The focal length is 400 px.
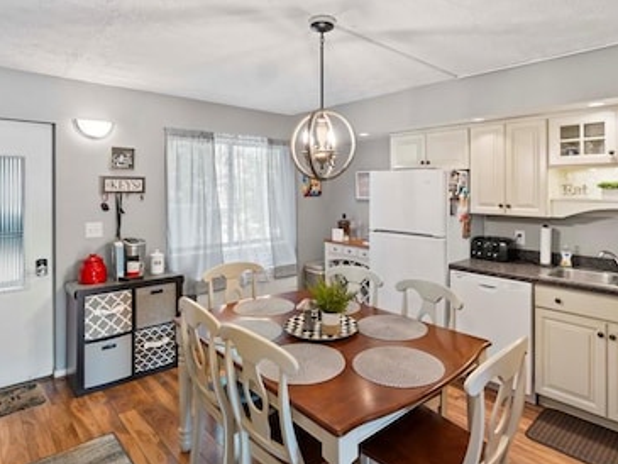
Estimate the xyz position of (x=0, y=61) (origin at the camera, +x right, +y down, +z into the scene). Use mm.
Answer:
(-2190, -1234, 2810)

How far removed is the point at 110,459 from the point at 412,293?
2375 mm

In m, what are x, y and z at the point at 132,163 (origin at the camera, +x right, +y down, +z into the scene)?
(-1.57, -0.65, 3.62)

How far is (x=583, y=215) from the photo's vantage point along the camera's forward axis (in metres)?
2.97

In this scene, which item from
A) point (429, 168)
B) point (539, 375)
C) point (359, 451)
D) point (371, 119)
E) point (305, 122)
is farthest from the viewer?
point (371, 119)

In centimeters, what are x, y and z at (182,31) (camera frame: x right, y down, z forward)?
(-74, -119, 226)

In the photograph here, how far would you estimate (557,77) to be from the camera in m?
2.72

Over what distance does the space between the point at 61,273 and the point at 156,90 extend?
1.73m

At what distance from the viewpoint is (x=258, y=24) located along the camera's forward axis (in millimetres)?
2144

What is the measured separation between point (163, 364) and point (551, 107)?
3.69 m

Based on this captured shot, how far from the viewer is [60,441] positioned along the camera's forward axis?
2.69 meters

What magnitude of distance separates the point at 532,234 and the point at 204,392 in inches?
107

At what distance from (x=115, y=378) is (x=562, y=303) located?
3326 mm

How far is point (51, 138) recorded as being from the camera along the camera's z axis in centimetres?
322

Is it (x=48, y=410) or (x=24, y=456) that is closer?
(x=24, y=456)

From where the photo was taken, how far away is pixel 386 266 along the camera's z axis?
12.0 feet

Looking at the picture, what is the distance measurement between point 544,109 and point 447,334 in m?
1.79

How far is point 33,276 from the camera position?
3260 millimetres

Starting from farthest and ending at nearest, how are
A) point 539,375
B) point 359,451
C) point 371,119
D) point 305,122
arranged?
1. point 371,119
2. point 539,375
3. point 305,122
4. point 359,451

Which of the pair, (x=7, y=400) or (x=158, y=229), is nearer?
(x=7, y=400)

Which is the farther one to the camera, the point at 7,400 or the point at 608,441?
the point at 7,400

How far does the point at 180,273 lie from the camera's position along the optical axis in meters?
3.94

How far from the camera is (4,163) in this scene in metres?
3.04
